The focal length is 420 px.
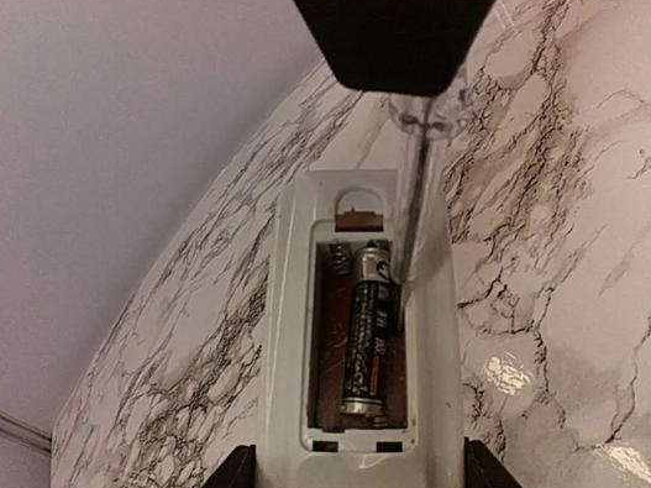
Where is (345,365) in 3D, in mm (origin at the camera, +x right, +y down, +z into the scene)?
(4, 28, 94)

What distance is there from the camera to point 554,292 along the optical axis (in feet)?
0.54

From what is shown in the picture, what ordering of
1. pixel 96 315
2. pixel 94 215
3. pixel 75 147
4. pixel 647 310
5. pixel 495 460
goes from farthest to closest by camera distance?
pixel 96 315 > pixel 94 215 > pixel 75 147 > pixel 647 310 > pixel 495 460

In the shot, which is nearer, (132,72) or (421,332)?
(421,332)

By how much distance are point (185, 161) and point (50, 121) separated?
210 mm

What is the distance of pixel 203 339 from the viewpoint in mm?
347

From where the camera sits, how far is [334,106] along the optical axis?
43.9 centimetres

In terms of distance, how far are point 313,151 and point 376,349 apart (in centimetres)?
33.6

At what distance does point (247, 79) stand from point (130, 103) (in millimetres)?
175

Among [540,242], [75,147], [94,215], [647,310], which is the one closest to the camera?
[647,310]

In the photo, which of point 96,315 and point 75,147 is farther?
point 96,315

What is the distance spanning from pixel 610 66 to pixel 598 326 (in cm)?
17.4

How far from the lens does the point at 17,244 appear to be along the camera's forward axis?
49.4cm

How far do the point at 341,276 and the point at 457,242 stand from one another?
0.13 metres

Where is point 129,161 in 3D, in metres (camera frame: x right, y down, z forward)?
(-0.279, -0.116, 0.540)

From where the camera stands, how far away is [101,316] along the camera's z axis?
1.907ft

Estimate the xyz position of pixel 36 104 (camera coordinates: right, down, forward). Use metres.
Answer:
(-0.396, -0.188, 0.455)

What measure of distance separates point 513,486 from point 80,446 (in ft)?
1.78

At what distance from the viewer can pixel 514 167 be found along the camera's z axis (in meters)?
0.22

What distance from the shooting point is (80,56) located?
0.46 metres

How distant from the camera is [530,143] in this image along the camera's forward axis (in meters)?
0.22

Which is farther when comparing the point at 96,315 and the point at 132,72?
the point at 96,315

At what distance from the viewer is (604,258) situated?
15.3 centimetres
